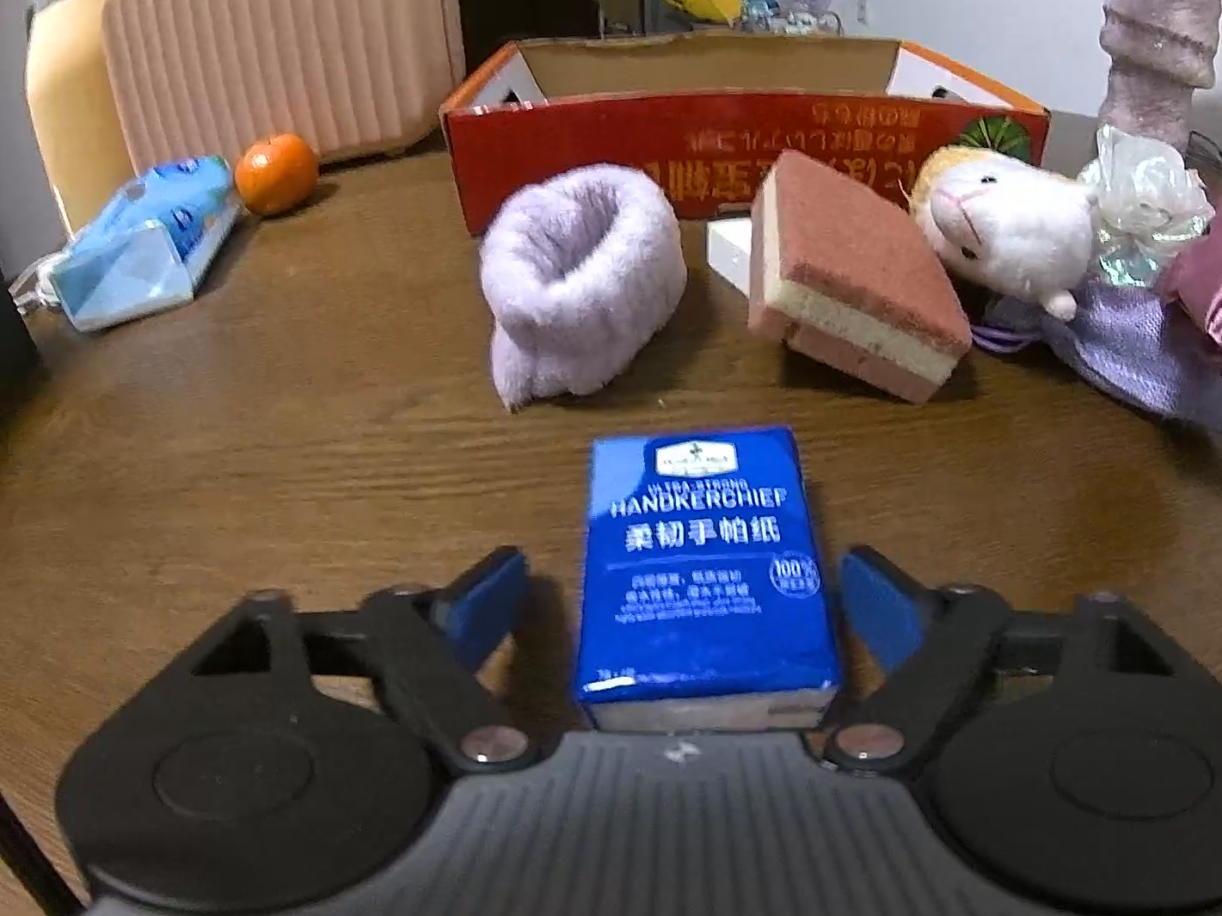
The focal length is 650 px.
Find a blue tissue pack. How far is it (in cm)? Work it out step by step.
Location: (704, 595)
Edge pixels: (584, 584), (821, 576)
Size in pixels = sqrt((821 - 584)^2 + (584 - 576)^2) = 237 px
Real size: about 5.2 cm
Distance from the camera = focal length * real size / size in pixels = 650 * 5.2 / 237 = 14.3 cm
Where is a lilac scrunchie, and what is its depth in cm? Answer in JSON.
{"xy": [585, 273], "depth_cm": 19.2}
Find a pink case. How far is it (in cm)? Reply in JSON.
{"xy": [308, 12], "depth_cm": 34.5}
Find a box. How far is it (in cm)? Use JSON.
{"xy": [699, 113], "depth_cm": 28.7}
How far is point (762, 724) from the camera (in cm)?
12.7
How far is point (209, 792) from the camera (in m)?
0.041
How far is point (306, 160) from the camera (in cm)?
37.5
